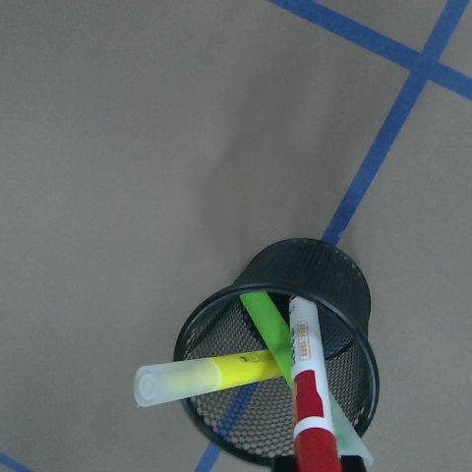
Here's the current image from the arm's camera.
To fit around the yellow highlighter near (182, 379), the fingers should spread 14mm.
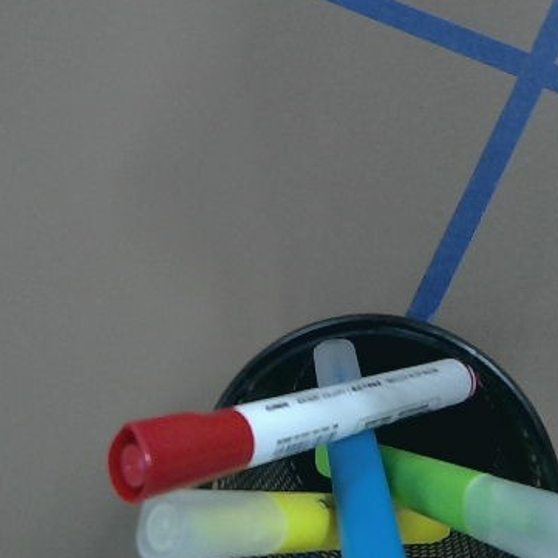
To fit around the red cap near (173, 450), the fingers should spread 12mm.
